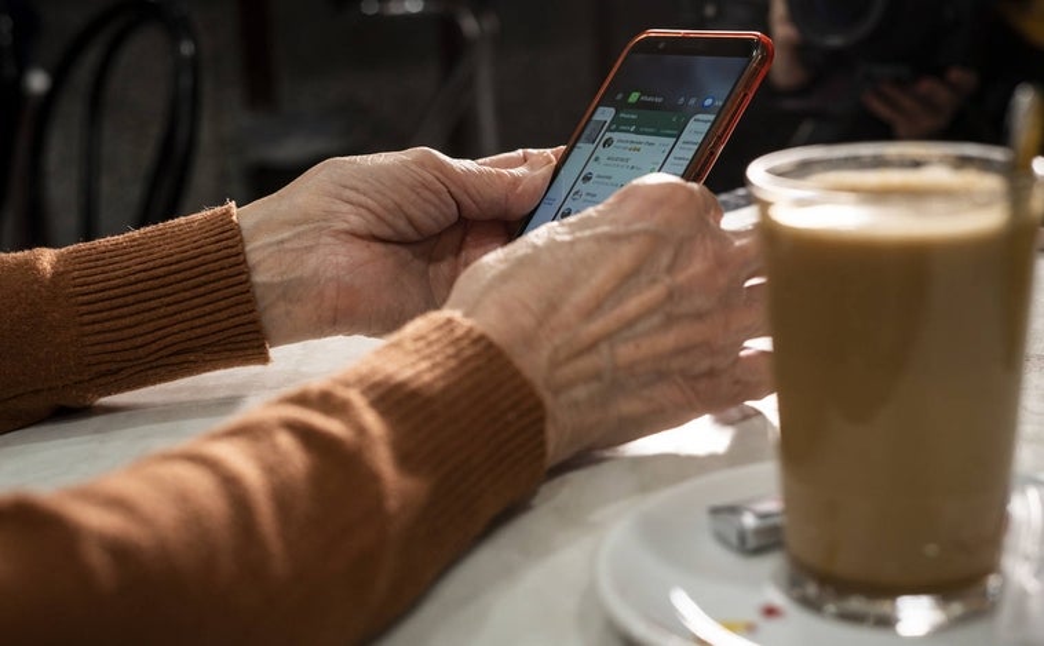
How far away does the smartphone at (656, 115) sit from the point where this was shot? 85.8 cm
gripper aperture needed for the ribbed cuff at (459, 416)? 7.0 cm
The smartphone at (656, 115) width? 6.3 cm
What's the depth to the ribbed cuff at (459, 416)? 67.5 cm
